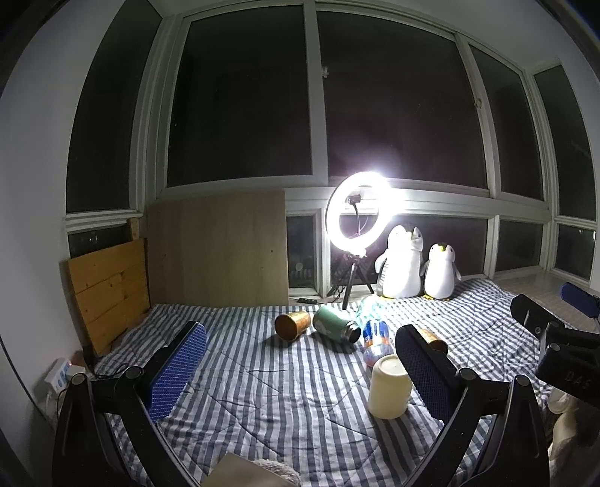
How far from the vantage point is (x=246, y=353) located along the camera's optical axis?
0.528m

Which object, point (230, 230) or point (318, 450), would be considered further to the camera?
point (230, 230)

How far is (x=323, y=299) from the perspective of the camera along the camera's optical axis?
0.886 m

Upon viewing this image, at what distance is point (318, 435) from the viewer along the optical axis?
11.15 inches

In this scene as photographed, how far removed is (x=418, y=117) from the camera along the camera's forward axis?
815 millimetres

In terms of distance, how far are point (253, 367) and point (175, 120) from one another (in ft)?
3.262

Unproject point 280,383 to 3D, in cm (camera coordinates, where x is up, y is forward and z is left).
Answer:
(-26.2, 42.0, 4.2)

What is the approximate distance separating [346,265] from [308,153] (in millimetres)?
469

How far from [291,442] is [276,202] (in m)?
0.712

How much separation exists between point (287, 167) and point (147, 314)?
2.527 ft

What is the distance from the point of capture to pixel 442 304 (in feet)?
2.319

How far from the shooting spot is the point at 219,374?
17.12 inches

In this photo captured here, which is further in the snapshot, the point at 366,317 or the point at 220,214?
the point at 220,214

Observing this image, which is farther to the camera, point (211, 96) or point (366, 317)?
point (211, 96)

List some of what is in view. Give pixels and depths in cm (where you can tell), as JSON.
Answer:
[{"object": "cream cup", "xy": [388, 388], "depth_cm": 29.7}, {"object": "blue-orange bottle", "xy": [375, 341], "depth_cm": 45.5}, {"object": "green flask", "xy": [336, 324], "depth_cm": 55.6}, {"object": "ring light", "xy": [360, 210]}]

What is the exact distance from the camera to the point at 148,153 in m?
0.758

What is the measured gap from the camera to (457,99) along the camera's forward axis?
31.00 inches

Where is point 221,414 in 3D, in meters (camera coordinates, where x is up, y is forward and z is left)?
(-0.284, 0.323, 0.141)
